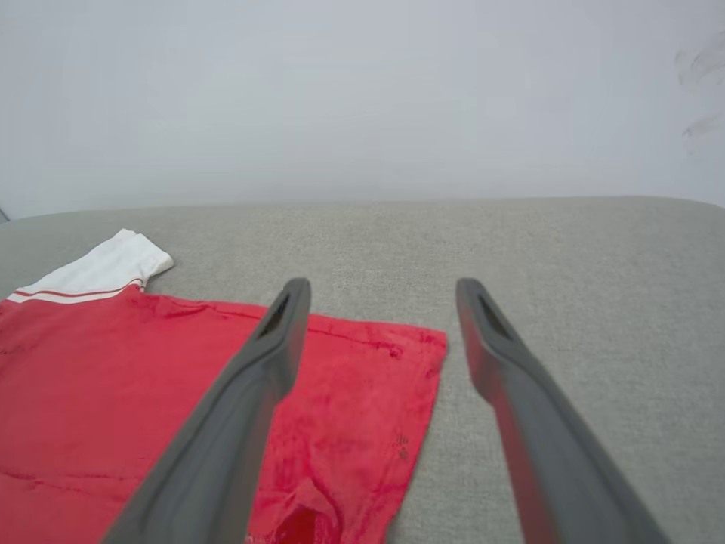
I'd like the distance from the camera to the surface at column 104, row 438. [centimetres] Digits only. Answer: 24.5
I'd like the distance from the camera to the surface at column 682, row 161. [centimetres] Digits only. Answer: 51.6
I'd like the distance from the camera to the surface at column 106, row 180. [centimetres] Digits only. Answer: 76.5
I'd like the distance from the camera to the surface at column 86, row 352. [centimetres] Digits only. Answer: 30.9
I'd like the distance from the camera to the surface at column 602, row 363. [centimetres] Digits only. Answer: 23.9
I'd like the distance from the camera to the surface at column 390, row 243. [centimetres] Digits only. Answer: 37.5
